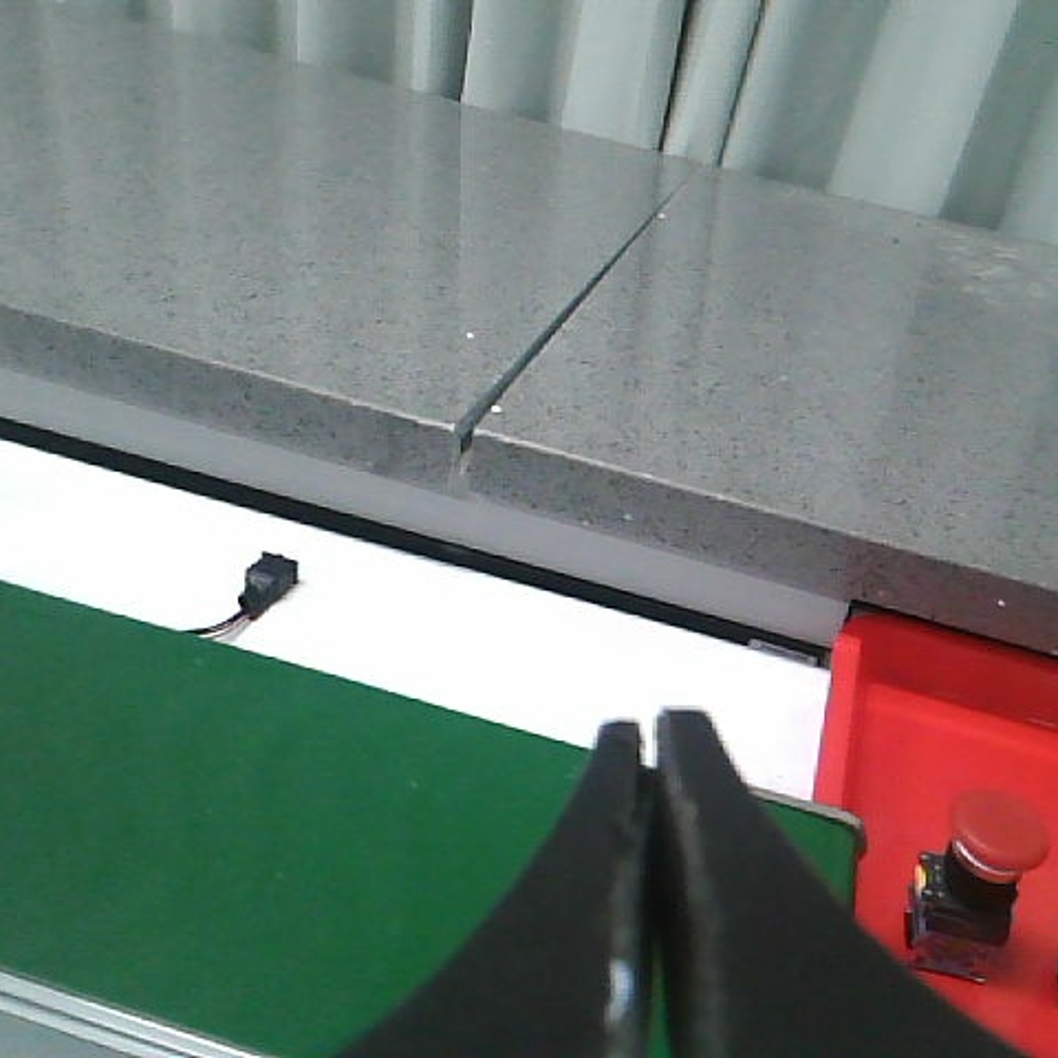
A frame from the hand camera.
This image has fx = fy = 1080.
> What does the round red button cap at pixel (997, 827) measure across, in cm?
3.6 cm
